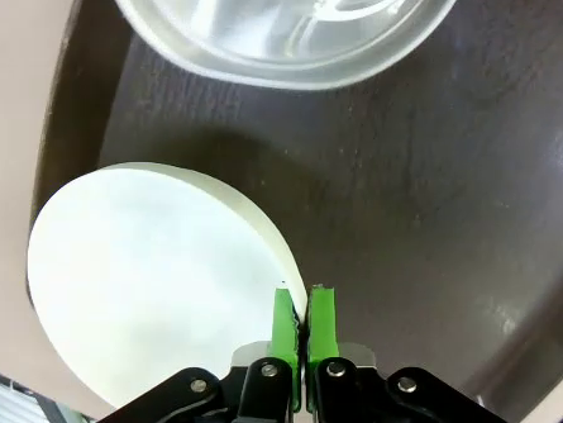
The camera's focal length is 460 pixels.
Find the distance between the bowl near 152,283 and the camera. roughly 0.167 metres
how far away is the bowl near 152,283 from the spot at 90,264 roughly 0.024 metres
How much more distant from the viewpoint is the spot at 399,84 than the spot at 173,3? roughly 0.027 metres
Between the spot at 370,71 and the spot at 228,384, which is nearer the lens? the spot at 228,384
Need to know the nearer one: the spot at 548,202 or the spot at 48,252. the spot at 48,252
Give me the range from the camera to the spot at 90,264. roughly 0.160 metres
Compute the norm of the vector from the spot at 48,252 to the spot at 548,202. roughly 0.214 metres
